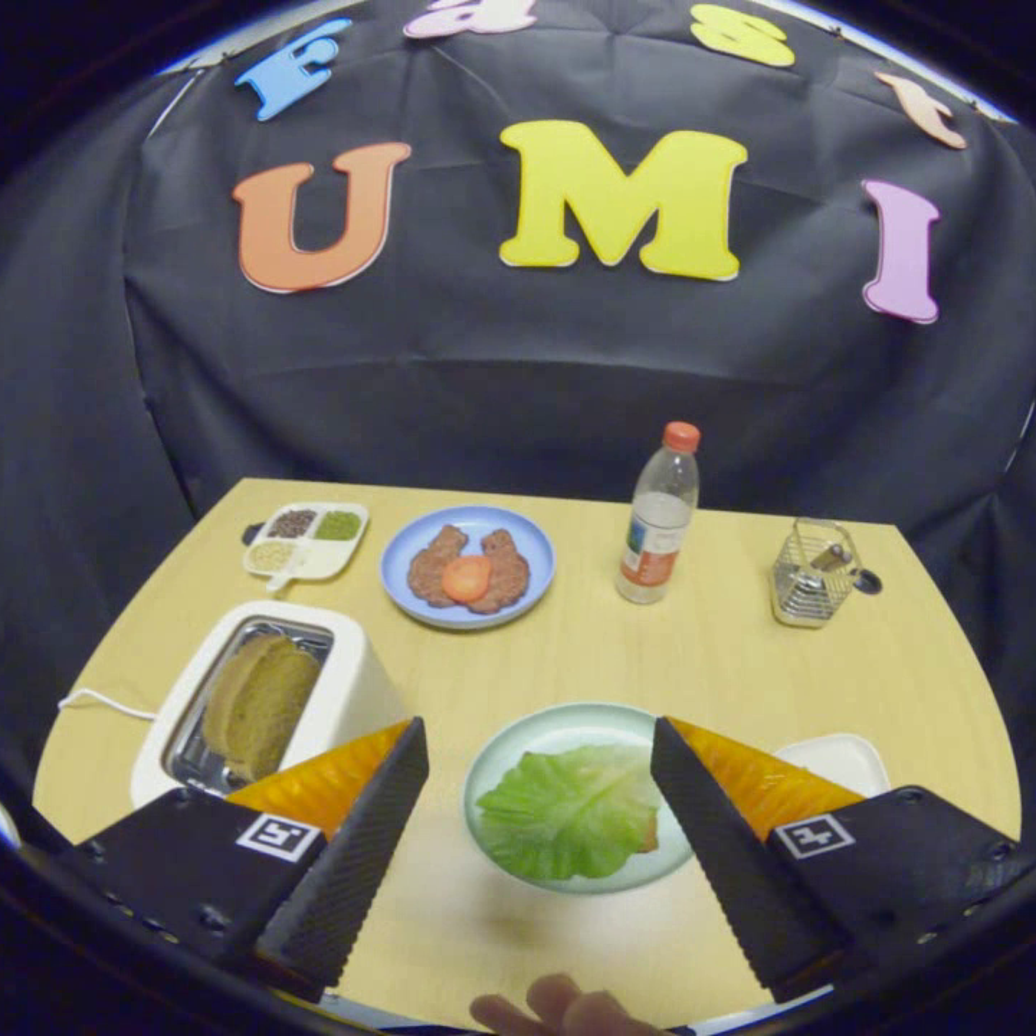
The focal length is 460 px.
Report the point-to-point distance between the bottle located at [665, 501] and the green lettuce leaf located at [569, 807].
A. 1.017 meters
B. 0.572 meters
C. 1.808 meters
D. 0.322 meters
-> D
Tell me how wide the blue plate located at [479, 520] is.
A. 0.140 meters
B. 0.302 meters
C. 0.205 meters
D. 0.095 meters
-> C
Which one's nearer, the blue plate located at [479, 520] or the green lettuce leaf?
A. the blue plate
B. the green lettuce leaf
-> B
